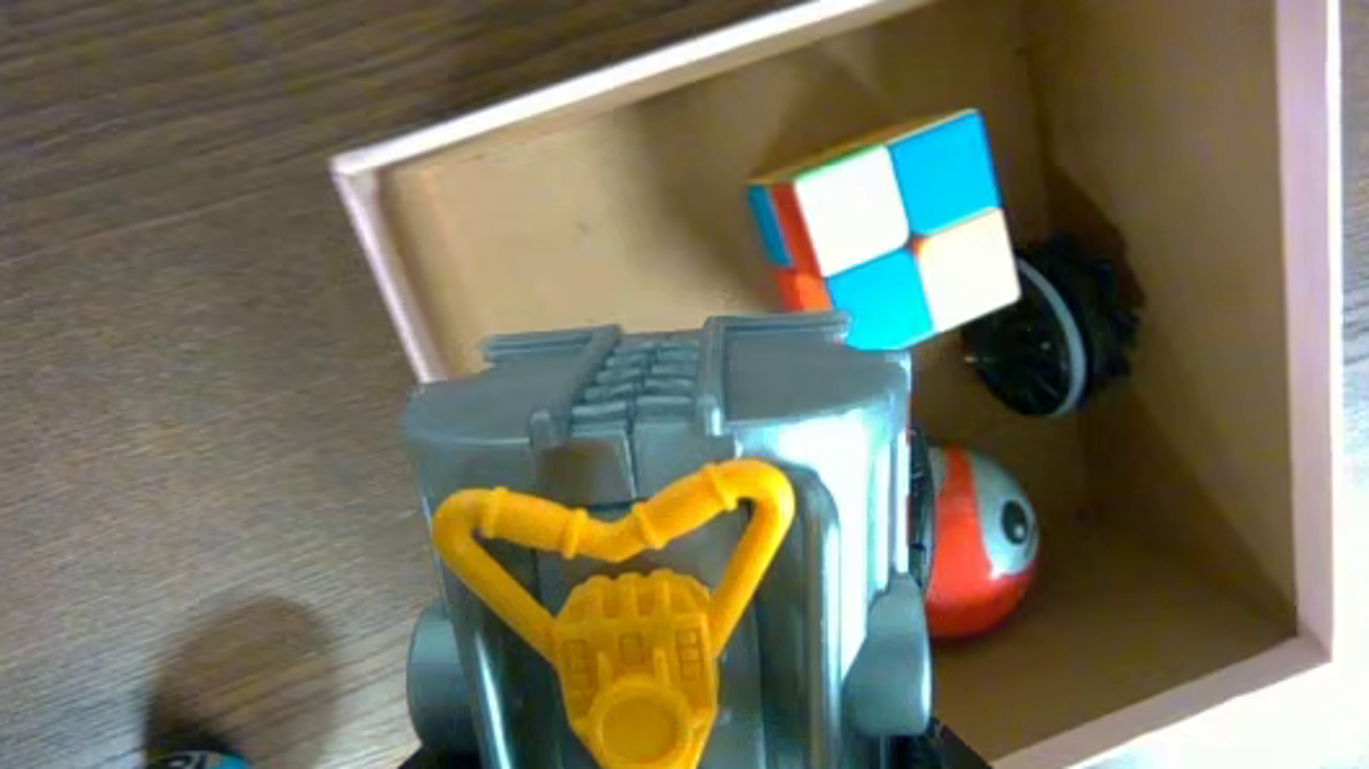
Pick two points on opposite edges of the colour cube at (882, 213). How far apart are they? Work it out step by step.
True size ~ 5.2 cm
Edge pixels: (859, 141), (924, 338)
Apparent size = sqrt((924 - 859)**2 + (338 - 141)**2) = 207 px
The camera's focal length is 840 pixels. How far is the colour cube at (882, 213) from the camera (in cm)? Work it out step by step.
Depth = focal length * true size / apparent size = 840 * 5.2 / 207 = 21.1 cm
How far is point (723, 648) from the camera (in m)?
0.07
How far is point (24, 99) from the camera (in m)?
0.21
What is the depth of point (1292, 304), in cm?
18.6
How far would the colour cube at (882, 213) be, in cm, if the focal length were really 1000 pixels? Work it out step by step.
Depth = focal length * true size / apparent size = 1000 * 5.2 / 207 = 25.1 cm
